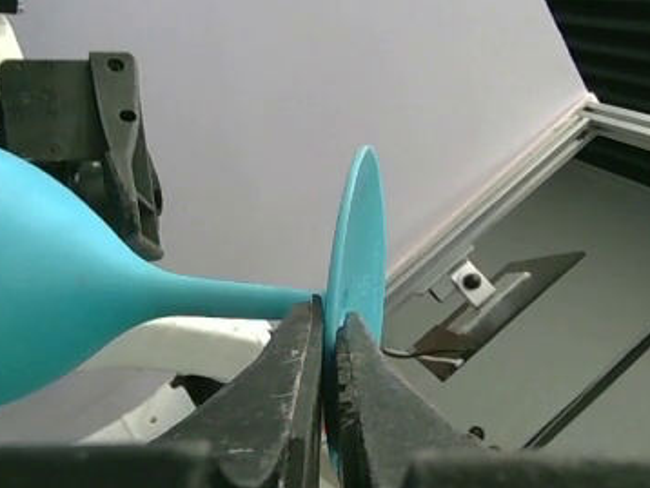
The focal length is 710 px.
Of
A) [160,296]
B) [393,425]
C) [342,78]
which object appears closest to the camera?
[393,425]

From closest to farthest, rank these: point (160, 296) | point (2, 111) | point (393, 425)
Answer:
1. point (393, 425)
2. point (160, 296)
3. point (2, 111)

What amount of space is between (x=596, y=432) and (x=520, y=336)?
2.159 ft

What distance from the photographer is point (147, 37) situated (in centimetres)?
74.2

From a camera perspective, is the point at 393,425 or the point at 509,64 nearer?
the point at 393,425

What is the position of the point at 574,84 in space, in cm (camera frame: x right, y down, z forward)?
(34.2, -21.9, 96.3)

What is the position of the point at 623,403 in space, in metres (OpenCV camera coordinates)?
(1.298, 0.694, 3.066)

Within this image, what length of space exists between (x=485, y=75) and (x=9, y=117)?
69.9cm

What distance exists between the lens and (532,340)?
350.5cm

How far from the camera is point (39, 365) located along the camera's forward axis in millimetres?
164

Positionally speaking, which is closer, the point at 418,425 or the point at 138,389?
the point at 418,425

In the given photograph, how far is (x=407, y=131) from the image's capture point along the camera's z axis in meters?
0.89

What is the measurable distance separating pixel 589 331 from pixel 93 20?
3.15 m

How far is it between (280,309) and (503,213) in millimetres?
843

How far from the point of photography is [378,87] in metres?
0.86

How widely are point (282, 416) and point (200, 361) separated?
0.47m

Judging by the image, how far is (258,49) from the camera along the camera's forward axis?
787 mm

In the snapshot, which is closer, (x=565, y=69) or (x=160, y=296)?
(x=160, y=296)

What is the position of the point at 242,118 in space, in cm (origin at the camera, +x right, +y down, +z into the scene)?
(-9.4, -14.2, 81.0)

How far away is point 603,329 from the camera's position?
3378 mm

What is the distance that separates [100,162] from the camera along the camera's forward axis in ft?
1.07

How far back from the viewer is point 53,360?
0.17 metres

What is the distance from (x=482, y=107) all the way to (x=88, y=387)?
613 mm
